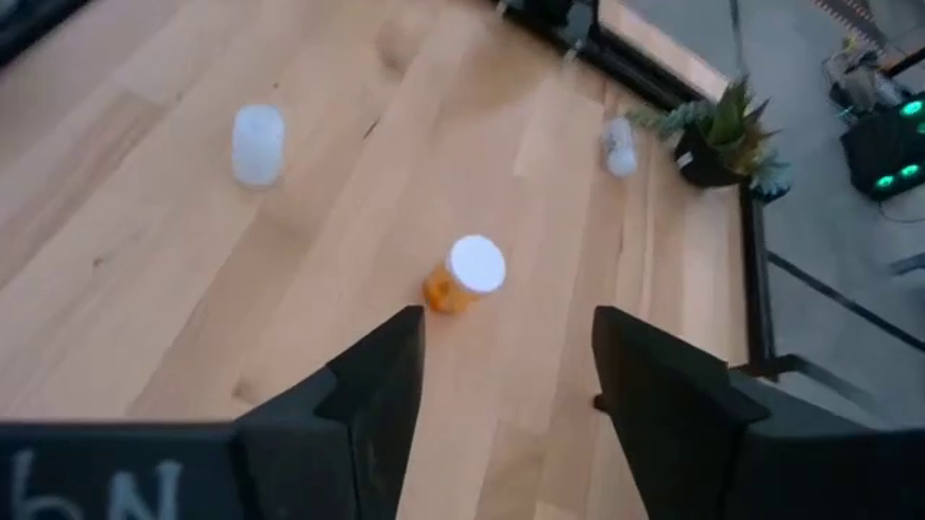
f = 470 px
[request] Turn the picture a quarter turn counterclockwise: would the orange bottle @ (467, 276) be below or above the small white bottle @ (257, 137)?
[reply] above
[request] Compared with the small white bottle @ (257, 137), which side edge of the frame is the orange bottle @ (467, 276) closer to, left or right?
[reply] right
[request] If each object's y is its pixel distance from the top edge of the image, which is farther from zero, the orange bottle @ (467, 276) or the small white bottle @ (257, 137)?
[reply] the orange bottle
